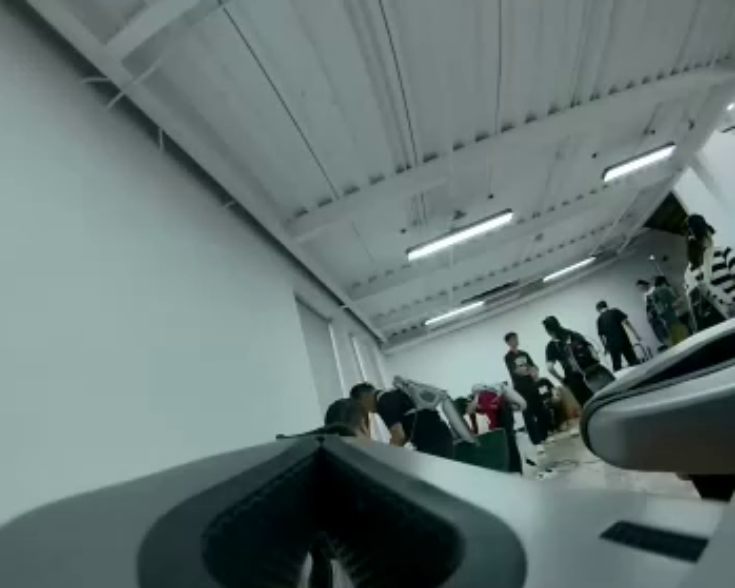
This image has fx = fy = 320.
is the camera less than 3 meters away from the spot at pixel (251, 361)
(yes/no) Yes
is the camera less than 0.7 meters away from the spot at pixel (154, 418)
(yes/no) No
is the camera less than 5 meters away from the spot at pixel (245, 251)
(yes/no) Yes
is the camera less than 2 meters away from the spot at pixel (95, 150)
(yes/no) Yes
